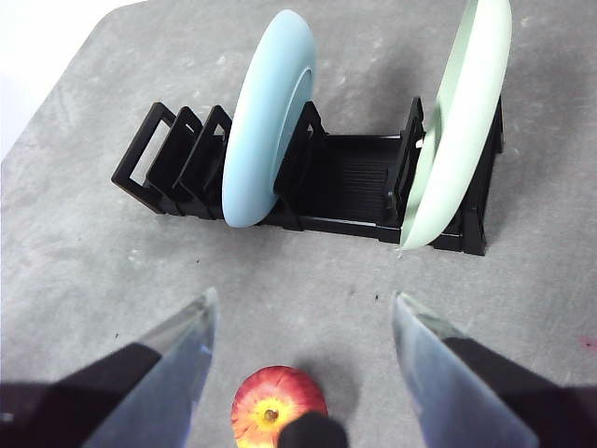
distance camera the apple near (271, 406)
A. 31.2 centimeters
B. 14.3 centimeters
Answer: A
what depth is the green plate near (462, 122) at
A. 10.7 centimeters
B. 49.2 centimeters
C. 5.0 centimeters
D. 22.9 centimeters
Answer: D
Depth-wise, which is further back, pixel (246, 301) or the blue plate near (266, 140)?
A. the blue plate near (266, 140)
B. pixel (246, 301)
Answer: B
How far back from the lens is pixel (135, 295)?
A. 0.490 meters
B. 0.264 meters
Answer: A
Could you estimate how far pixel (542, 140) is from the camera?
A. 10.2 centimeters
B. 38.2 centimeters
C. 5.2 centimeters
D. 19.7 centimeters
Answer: B
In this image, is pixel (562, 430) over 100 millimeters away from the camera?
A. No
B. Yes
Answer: A
